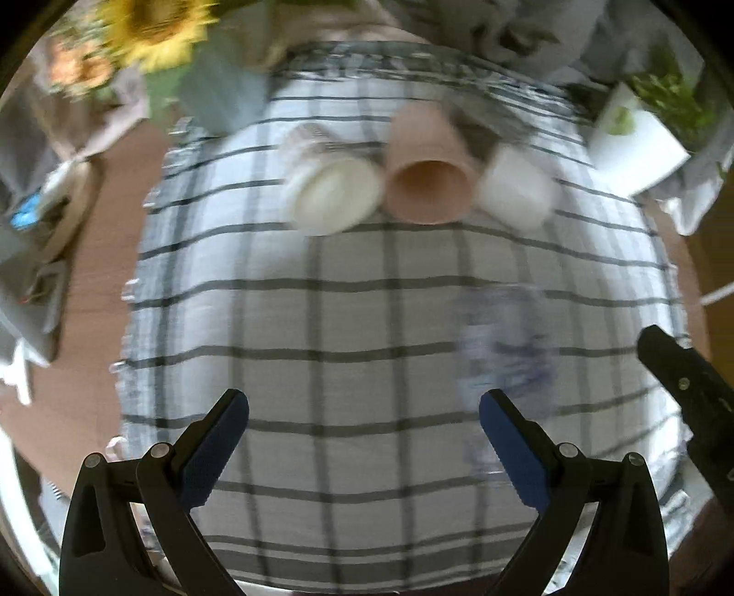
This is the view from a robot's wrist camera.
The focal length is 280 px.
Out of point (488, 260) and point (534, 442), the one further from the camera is point (488, 260).
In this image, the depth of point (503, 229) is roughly 9.2 inches.
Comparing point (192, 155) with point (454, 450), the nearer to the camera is point (454, 450).
